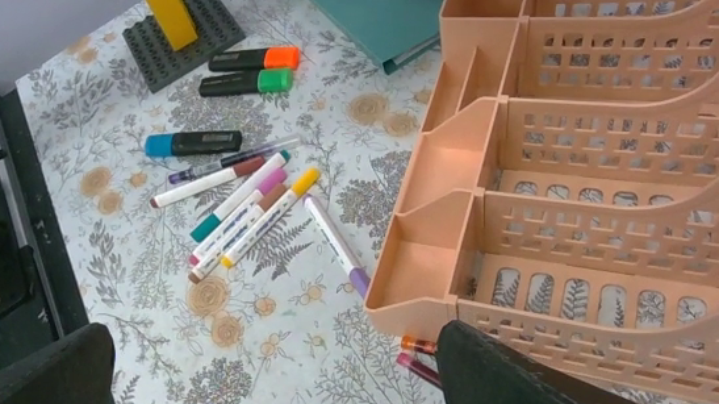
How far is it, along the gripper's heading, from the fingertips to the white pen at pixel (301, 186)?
0.31 metres.
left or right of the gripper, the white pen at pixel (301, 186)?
Right.
